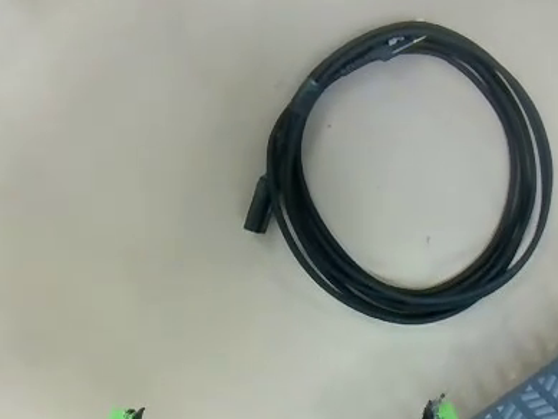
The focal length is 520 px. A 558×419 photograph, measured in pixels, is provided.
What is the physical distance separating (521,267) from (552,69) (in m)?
0.13

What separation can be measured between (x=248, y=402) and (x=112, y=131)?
0.19 meters

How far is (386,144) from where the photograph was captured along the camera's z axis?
300 mm

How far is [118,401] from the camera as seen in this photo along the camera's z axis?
0.32 metres

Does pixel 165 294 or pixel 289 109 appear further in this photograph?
pixel 165 294

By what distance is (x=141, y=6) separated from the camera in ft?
0.98

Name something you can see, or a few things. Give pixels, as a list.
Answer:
- loose cable (412, 175)

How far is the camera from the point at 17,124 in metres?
0.31

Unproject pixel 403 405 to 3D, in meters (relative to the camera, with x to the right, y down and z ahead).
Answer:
(0.081, 0.125, 0.311)

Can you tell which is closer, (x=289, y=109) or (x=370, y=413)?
(x=289, y=109)

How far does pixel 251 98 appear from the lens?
0.30 m

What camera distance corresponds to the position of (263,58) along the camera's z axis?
0.30m

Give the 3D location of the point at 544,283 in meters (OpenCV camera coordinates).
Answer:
(0.170, 0.044, 0.301)

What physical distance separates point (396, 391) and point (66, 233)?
0.23 metres

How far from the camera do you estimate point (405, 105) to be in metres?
0.30

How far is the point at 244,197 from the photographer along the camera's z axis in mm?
306

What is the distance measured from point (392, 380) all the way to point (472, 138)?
159mm
